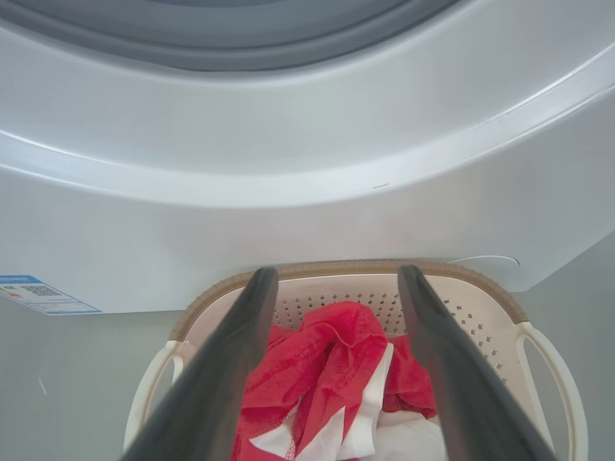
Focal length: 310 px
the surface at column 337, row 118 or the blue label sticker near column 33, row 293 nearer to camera surface at column 337, row 118
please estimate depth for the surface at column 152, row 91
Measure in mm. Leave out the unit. 171
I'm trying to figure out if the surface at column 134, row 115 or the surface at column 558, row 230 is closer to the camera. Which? surface at column 134, row 115
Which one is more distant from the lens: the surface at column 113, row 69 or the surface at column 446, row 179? surface at column 446, row 179
